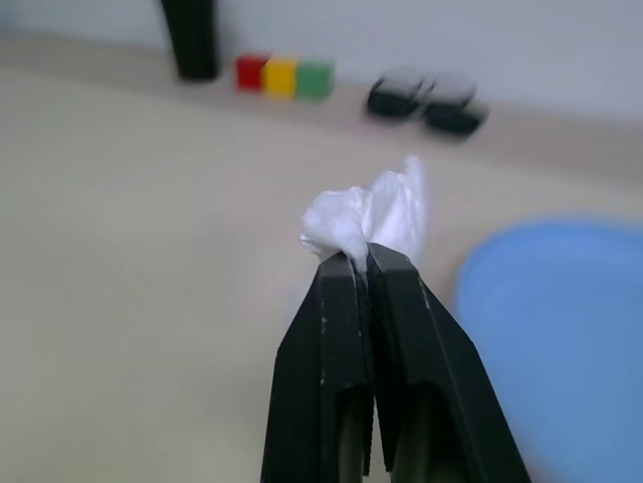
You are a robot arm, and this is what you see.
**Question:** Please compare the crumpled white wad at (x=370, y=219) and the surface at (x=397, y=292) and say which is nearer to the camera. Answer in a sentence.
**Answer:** Between the crumpled white wad at (x=370, y=219) and the surface at (x=397, y=292), the lens is nearest to the surface at (x=397, y=292).

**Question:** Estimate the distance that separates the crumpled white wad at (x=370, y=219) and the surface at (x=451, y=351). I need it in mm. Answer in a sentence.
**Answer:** Taking depth into account, the crumpled white wad at (x=370, y=219) and the surface at (x=451, y=351) are 58 millimeters apart.

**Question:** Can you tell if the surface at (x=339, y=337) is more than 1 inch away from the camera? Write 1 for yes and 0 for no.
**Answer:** 1

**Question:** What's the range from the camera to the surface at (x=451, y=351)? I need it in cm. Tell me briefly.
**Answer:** The surface at (x=451, y=351) is at a depth of 6.3 centimeters.

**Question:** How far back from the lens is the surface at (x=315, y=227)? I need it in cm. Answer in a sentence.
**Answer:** Relative to the camera, the surface at (x=315, y=227) sits at a depth of 10.0 centimeters.

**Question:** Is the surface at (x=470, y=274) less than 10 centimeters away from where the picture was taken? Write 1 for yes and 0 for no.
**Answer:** 0

